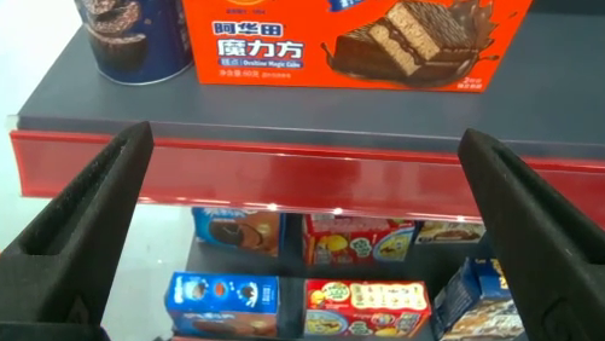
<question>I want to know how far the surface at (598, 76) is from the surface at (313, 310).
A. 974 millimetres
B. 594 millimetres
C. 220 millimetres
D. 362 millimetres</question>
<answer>D</answer>
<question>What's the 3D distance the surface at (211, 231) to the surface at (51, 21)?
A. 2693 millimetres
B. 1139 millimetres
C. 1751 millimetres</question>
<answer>C</answer>
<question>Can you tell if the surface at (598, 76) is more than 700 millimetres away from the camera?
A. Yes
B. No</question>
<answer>B</answer>
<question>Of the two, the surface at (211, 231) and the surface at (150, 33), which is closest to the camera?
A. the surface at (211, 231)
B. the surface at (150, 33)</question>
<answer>B</answer>
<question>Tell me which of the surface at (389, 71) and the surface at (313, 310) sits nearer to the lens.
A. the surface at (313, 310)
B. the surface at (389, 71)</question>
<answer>B</answer>
